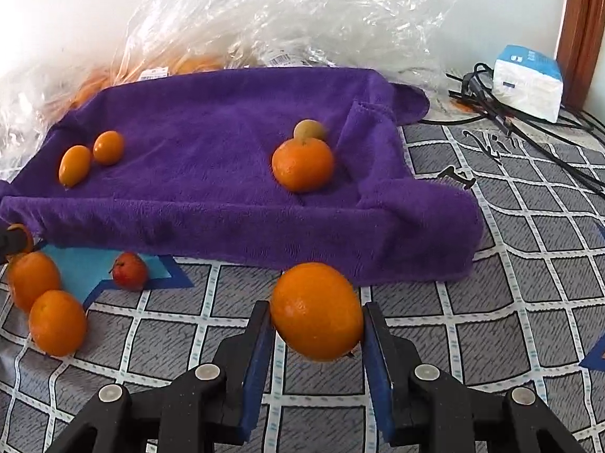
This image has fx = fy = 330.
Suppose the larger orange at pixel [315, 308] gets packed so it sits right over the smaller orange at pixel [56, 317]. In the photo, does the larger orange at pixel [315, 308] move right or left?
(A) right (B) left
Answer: B
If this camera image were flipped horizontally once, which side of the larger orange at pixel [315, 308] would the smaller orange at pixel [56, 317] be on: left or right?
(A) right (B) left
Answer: A
